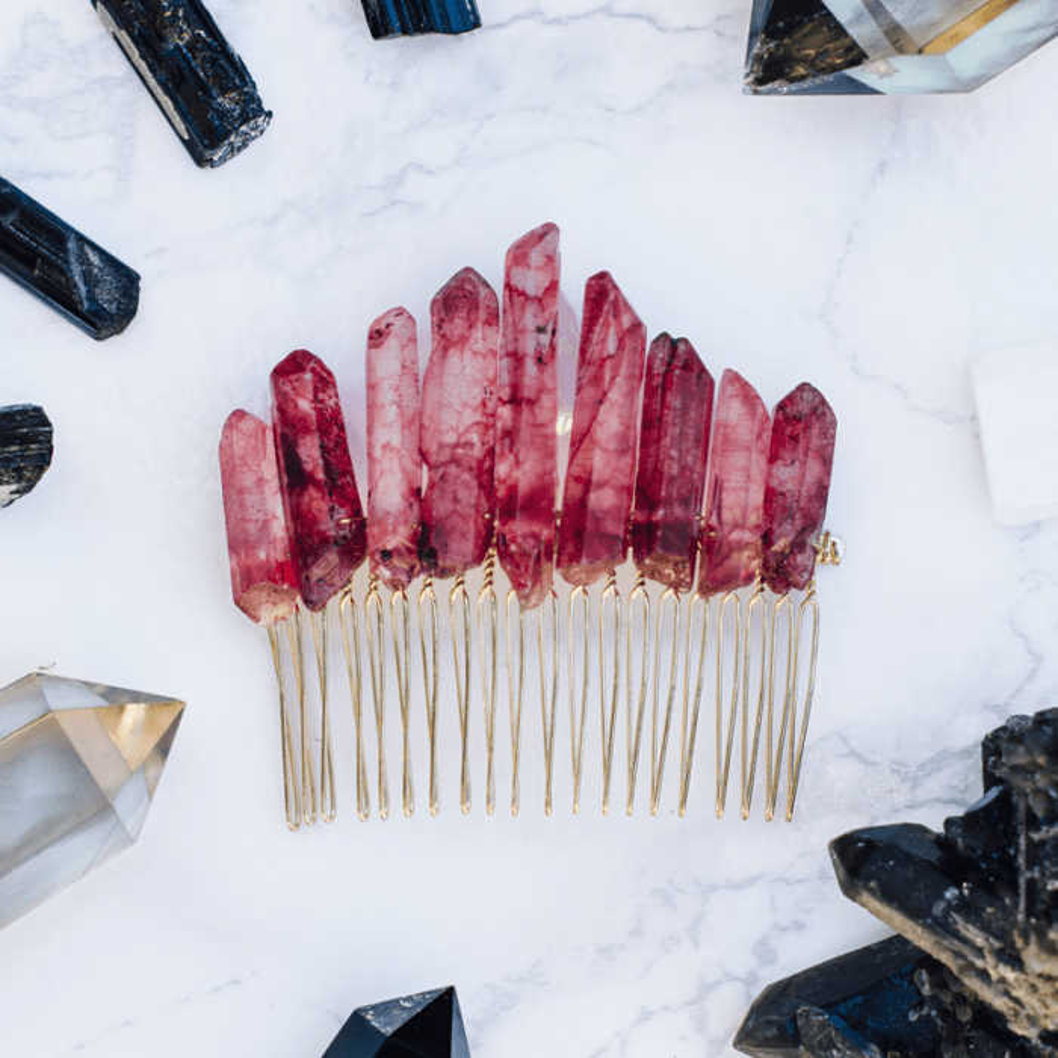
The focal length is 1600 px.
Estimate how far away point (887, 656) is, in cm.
25.0
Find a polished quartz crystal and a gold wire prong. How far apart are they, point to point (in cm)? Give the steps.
Polished quartz crystal: pixel (529, 414), depth ≈ 22.7 cm
Gold wire prong: pixel (284, 736), depth ≈ 24.1 cm
Difference in the image plane ≈ 6.0 cm
Depth difference = 24.1 - 22.7 = 1.4 cm
Straight-line distance = √(difference in the image plane² + depth difference²) = √(6.0² + 1.4²) = 6.2 cm
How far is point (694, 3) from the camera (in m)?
0.247
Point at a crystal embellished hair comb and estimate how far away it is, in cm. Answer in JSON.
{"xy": [516, 532], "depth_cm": 22.8}
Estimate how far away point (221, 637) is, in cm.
24.6
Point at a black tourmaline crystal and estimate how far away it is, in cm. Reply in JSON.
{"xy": [404, 1028], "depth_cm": 23.8}
